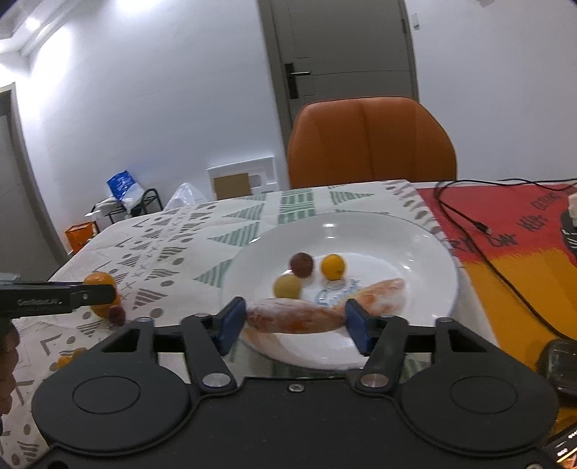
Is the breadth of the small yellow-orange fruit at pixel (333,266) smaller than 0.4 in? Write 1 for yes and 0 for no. 0
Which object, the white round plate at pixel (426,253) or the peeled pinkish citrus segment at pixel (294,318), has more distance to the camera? The white round plate, by depth.
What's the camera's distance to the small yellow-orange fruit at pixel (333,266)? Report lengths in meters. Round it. I'd estimate 0.25 m.
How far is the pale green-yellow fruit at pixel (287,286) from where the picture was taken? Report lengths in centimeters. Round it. 23 cm or so.
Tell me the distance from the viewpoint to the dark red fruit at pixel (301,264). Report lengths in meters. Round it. It's about 0.26 m away.
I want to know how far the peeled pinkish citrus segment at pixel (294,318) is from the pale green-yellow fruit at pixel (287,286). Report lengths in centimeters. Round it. My estimate is 11 cm.
